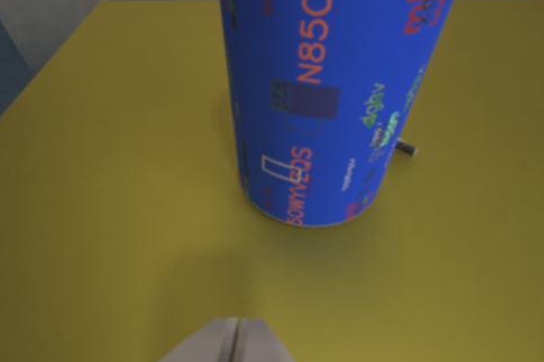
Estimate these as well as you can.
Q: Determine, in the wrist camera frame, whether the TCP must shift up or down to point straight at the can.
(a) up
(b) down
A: a
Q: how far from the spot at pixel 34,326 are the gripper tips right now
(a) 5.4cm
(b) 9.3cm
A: b
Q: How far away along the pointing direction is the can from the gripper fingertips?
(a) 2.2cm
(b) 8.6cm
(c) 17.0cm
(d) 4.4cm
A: a
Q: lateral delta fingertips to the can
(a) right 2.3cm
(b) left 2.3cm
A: a
